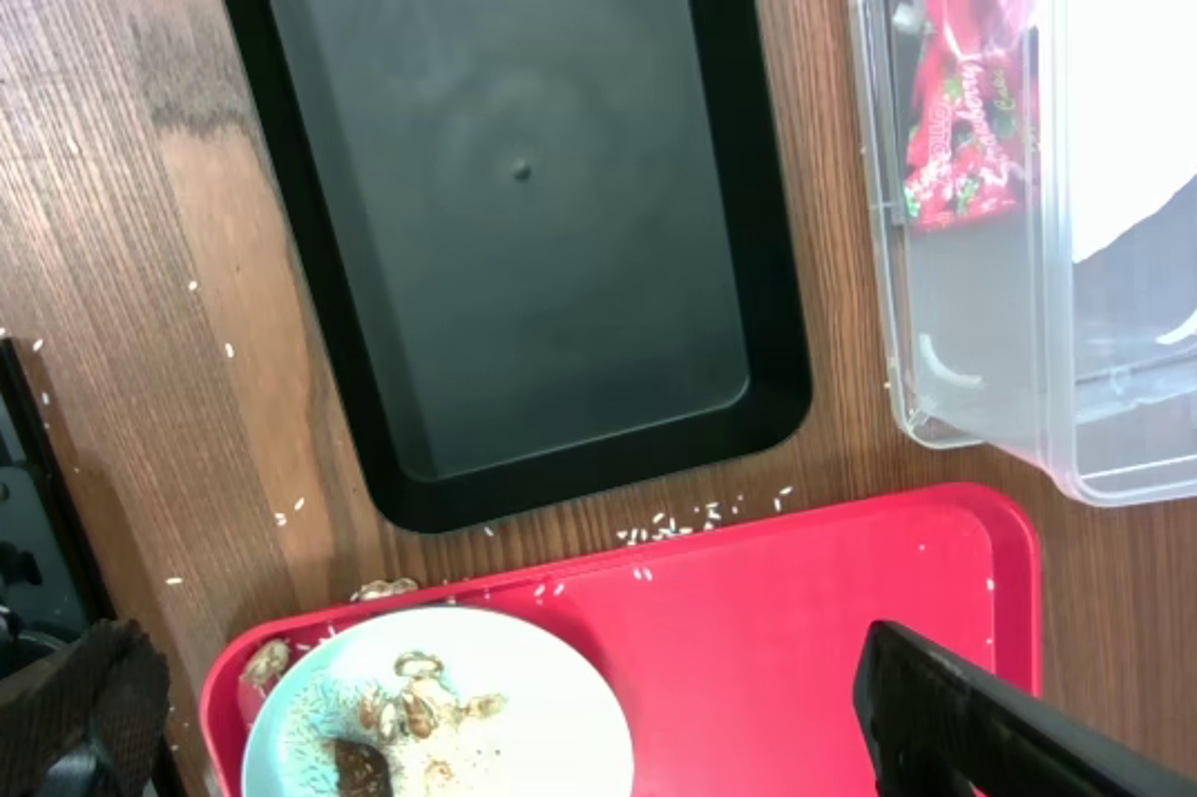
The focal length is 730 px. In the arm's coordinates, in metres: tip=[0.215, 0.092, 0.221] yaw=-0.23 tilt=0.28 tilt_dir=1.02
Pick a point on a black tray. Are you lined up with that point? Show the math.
Black tray: at (521, 143)
Spot straight below the gripper: (463, 378)
Error right in the picture ≈ 0.025 m
Error up in the picture ≈ 0.100 m
Picture right, in the arm's axes = (cos(yaw), sin(yaw)) = (cos(-0.23), sin(-0.23)) = (0.974, -0.228)
Picture up, in the arm's axes = (-sin(yaw), cos(yaw)) = (0.228, 0.974)
Move = error right × picture right + error up × picture up = 0.025 × (0.974, -0.228) + 0.100 × (0.228, 0.974) = (0.047, 0.092) m
Goal = tip + move = (0.215, 0.092) + (0.047, 0.092) = (0.262, 0.184) m
Distance to move = √(0.047² + 0.092²) = 0.103 m
Lined up (within 0.02 m)? 0.103 ≥ 0.02, so no
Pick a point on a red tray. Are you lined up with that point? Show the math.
Red tray: at (715, 617)
Spot straight below the gripper: (463, 378)
Error right in the picture ≈ 0.125 m
Error up in the picture ≈ -0.121 m
Picture right, in the arm's axes = (cos(yaw), sin(yaw)) = (cos(-0.23), sin(-0.23)) = (0.974, -0.228)
Picture up, in the arm's axes = (-sin(yaw), cos(yaw)) = (0.228, 0.974)
Move = error right × picture right + error up × picture up = 0.125 × (0.974, -0.228) + (-0.121) × (0.228, 0.974) = (0.094, -0.146) m
Goal = tip + move = (0.215, 0.092) + (0.094, -0.146) = (0.309, -0.054) m
Distance to move = √(0.094² + (-0.146)²) = 0.174 m
Lined up (within 0.02 m)? 0.174 ≥ 0.02, so no
